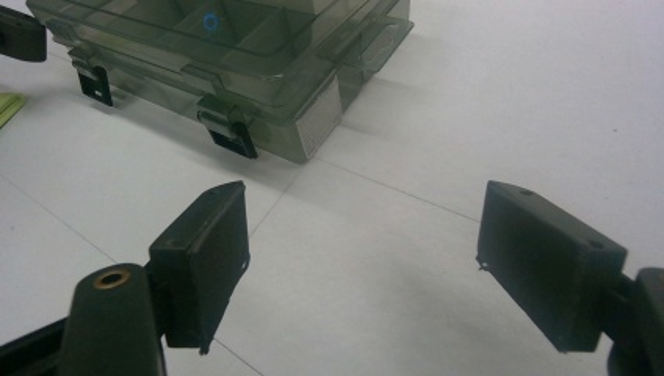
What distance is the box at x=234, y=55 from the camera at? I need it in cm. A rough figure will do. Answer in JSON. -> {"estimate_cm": 15}
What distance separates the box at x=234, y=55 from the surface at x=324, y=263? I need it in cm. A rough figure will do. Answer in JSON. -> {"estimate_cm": 10}
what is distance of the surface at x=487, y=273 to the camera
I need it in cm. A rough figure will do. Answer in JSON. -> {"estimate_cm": 13}
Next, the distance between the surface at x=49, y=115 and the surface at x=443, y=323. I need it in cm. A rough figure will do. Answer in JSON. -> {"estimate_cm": 28}
